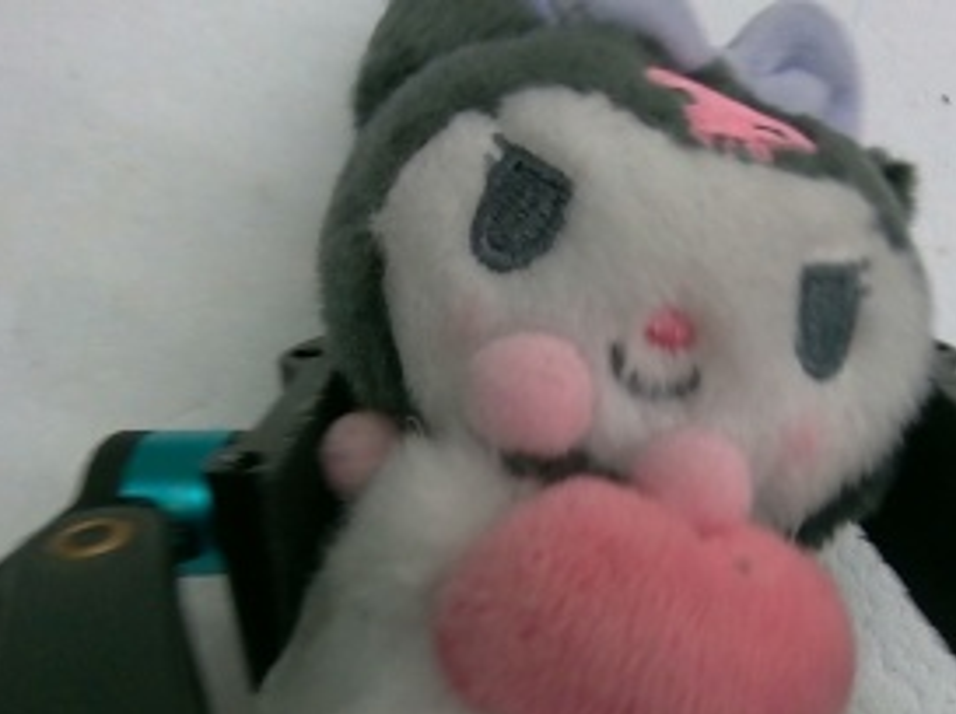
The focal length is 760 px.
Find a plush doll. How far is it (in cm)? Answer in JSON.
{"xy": [628, 313], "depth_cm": 6.2}
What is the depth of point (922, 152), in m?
0.140
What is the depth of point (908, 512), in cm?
9.0
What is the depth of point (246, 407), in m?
0.104
